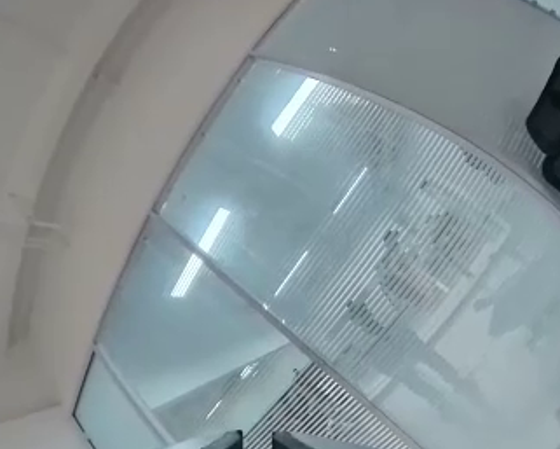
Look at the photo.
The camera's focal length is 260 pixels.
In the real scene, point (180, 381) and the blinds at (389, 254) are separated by 104.4 centimetres, point to point.
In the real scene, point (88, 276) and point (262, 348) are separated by 121.9 centimetres, point to point.
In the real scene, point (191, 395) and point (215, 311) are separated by 42.7 centimetres, point to point.
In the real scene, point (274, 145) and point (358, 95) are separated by 37.8 centimetres, point to point.
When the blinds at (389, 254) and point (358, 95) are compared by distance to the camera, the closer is the blinds at (389, 254).
